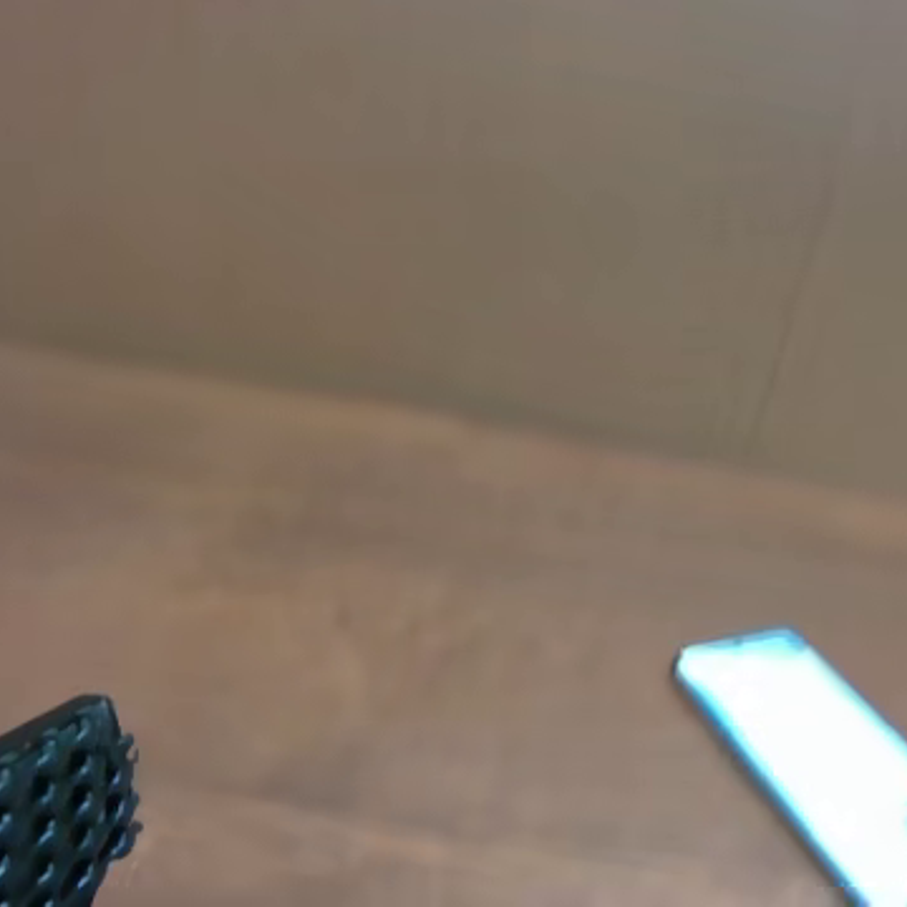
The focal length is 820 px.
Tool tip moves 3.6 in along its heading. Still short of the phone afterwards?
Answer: Yes.
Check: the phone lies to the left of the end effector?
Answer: No.
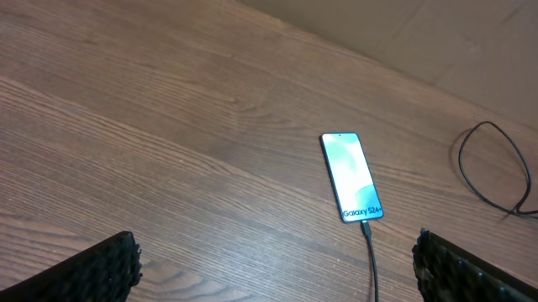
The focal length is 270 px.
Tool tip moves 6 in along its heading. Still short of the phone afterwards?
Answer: Yes.
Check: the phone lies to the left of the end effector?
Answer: No.
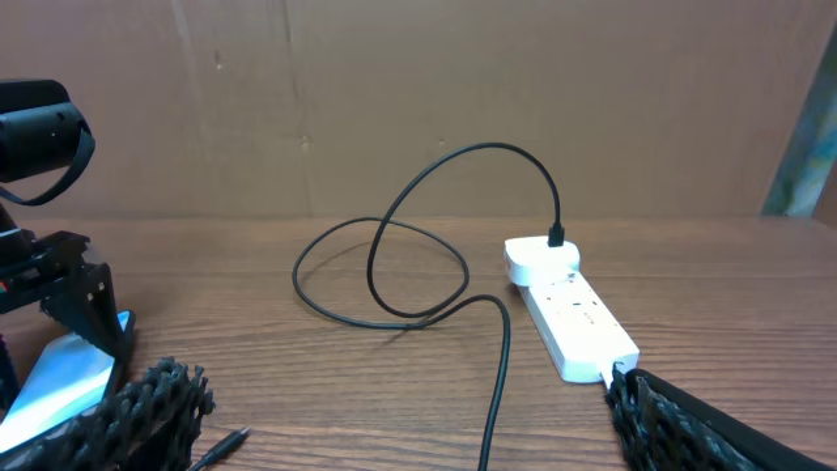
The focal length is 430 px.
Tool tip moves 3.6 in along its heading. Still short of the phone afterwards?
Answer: Yes.
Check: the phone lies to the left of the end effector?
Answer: Yes.
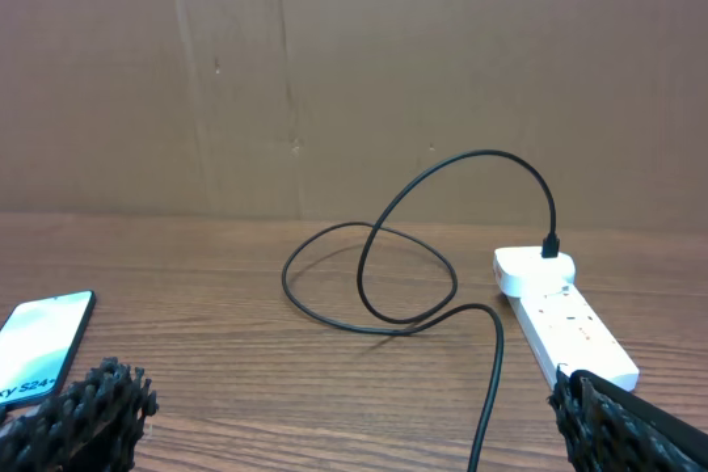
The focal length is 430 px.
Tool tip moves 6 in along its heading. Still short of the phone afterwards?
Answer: Yes.
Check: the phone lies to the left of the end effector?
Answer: Yes.
